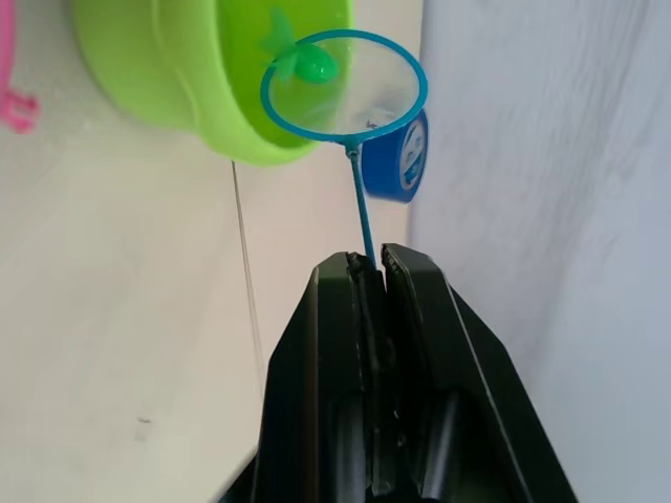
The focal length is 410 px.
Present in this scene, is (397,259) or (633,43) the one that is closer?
(397,259)

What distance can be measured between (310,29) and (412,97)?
0.232ft

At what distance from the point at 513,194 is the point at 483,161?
0.069 meters

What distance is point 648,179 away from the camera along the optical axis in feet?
1.795

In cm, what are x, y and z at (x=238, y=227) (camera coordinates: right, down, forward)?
(-7.5, -1.6, 32.3)

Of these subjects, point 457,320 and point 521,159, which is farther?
point 521,159

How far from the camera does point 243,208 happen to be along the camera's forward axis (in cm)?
31.2

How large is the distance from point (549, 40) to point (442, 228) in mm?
320

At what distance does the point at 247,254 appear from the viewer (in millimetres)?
338

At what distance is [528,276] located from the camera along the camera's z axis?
693 millimetres

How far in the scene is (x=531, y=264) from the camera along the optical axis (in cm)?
68.3

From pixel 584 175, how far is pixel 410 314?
2.081 feet

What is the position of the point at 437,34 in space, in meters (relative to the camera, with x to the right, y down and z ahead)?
(0.148, -0.306, 0.583)

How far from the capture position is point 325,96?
18.3 centimetres

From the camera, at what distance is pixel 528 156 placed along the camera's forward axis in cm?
60.6

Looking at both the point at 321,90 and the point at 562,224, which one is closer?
the point at 321,90

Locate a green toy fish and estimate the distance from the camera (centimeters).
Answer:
(311, 65), 18.8 centimeters

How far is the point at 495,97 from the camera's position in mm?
588
